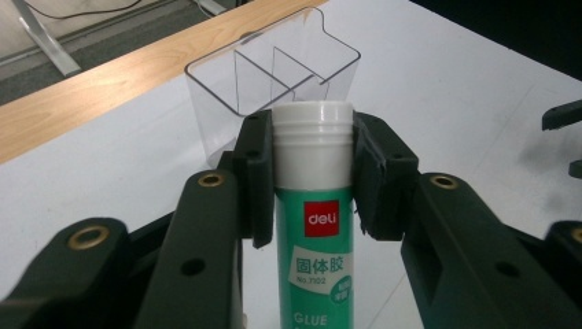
Q1. How far does the camera sit from point (61, 177)? Answer in a sentence.
A1. That's 24.9cm.

Q2. distance from camera to point (290, 276)? Tell me briefly.
A2. Around 9.7cm.

Q3. closer one? point (405, 107) / point (18, 58)
Tell me briefly.
A3. Point (405, 107).

Q4. Give me the depth of point (304, 26). Tell me briefly.
A4. About 24.1cm from the camera.

